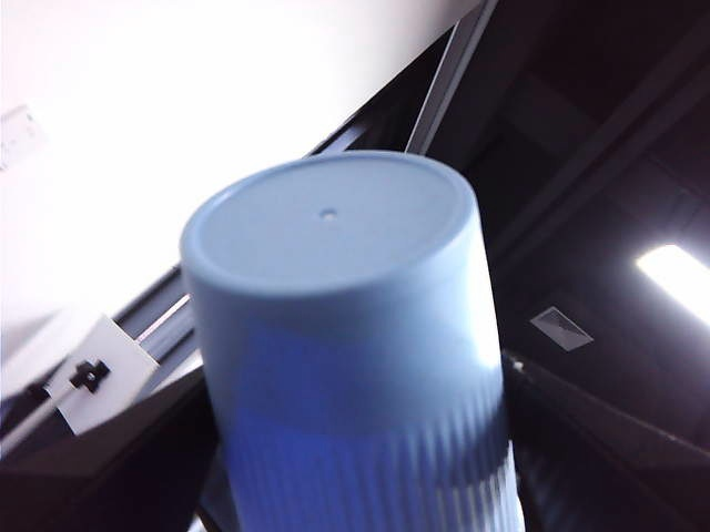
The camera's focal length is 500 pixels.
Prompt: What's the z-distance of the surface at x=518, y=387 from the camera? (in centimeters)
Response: 11.4

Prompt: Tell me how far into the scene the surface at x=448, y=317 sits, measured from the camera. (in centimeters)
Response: 8.7

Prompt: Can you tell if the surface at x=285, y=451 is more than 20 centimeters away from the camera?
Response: no

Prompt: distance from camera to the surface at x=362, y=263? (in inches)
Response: 3.3

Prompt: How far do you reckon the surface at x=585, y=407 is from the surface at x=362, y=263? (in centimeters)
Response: 5.2

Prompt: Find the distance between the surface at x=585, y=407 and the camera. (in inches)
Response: 3.8

